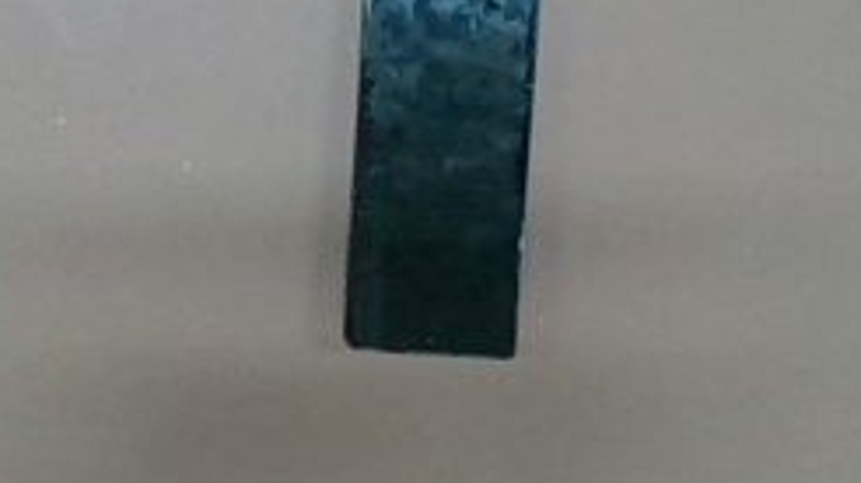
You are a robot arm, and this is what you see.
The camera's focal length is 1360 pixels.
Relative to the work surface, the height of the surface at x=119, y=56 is 0.0 cm.
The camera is 56.1 cm above the work surface.
